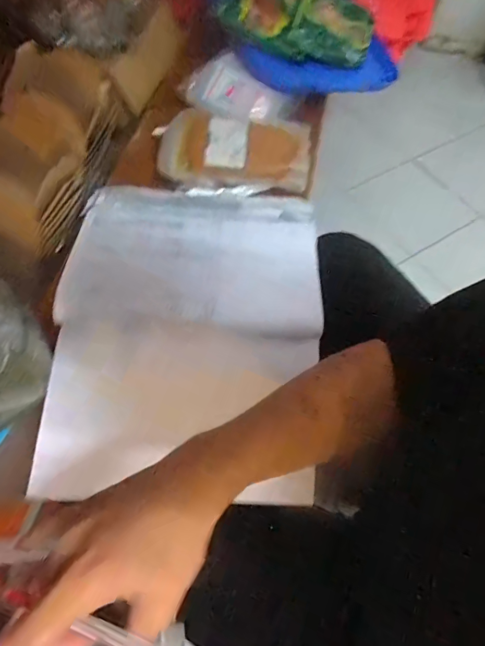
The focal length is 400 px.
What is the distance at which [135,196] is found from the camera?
55.7 centimetres

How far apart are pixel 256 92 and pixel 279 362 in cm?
45.3

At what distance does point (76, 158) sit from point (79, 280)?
153 mm

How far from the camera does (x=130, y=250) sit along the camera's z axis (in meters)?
0.49

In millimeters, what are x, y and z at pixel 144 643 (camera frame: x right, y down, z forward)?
(-57, 186, 235)

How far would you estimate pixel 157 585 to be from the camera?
0.24 m

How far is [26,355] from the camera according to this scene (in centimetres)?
41.5

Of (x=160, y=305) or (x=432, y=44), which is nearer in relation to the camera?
(x=160, y=305)

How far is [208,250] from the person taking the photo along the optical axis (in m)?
0.51

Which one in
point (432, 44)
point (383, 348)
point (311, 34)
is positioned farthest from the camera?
point (432, 44)

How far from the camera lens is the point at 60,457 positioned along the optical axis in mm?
419

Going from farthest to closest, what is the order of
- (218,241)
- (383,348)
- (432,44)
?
1. (432,44)
2. (218,241)
3. (383,348)

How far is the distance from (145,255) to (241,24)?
50.3 cm

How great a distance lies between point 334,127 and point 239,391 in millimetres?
1310

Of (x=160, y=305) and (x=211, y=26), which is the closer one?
(x=160, y=305)

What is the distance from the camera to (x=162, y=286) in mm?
462

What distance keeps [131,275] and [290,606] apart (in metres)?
0.40

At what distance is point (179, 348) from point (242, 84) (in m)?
0.46

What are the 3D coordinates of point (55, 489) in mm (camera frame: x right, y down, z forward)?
(-188, 167, 404)

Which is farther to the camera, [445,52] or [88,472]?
[445,52]

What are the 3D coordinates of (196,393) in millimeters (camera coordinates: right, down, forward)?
(-52, 81, 462)

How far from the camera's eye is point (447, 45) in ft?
5.36

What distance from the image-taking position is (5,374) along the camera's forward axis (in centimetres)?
39.7
